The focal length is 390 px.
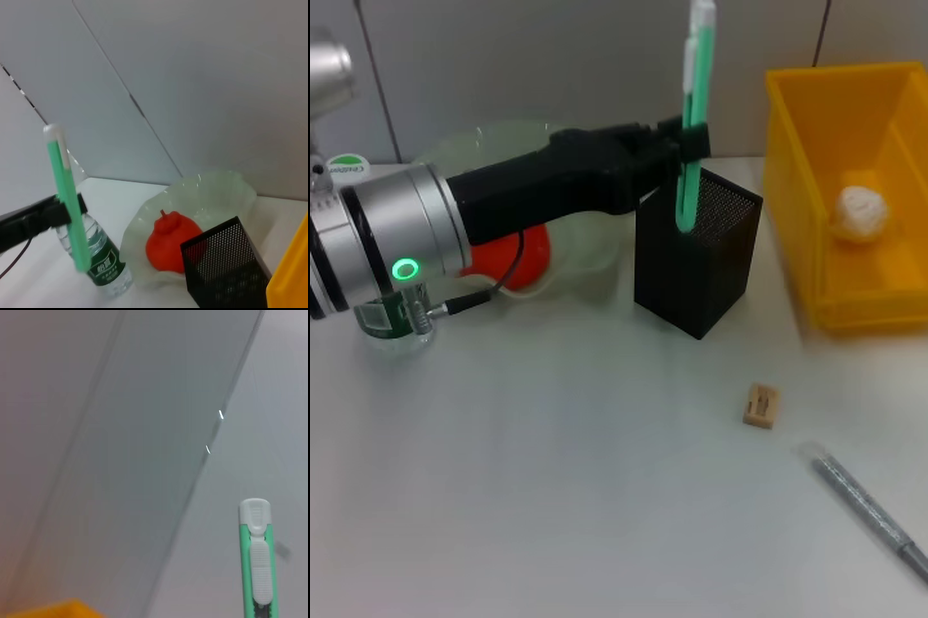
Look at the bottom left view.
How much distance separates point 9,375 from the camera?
0.335m

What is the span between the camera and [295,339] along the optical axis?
0.761 m

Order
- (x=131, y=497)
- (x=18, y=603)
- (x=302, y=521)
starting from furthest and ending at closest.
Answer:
(x=302, y=521) > (x=131, y=497) > (x=18, y=603)

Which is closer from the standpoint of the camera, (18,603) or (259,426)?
(18,603)

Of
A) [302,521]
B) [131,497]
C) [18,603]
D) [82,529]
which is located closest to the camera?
[18,603]

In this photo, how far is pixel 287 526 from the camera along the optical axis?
714 millimetres

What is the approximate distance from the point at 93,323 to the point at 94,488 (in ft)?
0.653

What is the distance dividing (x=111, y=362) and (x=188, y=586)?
19.10 inches

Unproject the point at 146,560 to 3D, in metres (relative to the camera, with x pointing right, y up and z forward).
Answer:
(-0.013, -0.176, 0.710)

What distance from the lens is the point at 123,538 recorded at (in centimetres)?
60.6

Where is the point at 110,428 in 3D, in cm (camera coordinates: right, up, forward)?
(-5.3, 4.4, 48.4)

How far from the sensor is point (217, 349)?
0.679 metres

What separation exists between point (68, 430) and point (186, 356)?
25.5 centimetres

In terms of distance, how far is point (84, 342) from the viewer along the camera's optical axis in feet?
1.300

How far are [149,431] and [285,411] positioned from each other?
12.53 inches

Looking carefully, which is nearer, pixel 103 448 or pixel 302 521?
pixel 103 448

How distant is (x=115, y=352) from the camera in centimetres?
44.5

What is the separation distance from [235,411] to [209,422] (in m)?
0.066

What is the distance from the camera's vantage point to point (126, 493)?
57.1 cm

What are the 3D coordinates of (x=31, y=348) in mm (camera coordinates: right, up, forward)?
(-106, 100, 344)

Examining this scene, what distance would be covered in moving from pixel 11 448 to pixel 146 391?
0.723 ft

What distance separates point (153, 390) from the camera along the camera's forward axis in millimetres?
541
